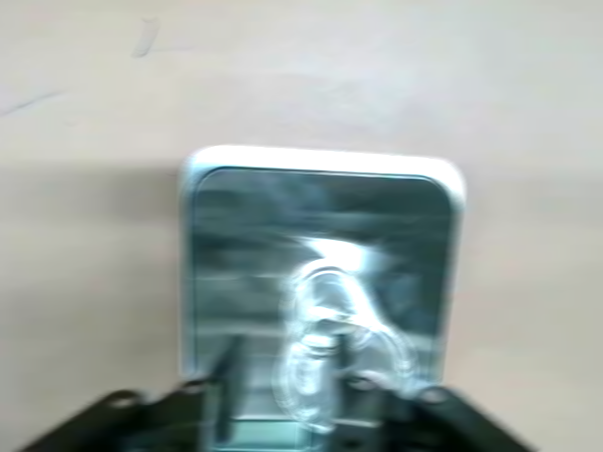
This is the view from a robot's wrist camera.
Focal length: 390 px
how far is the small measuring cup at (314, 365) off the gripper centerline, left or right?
0.4 inches to the right
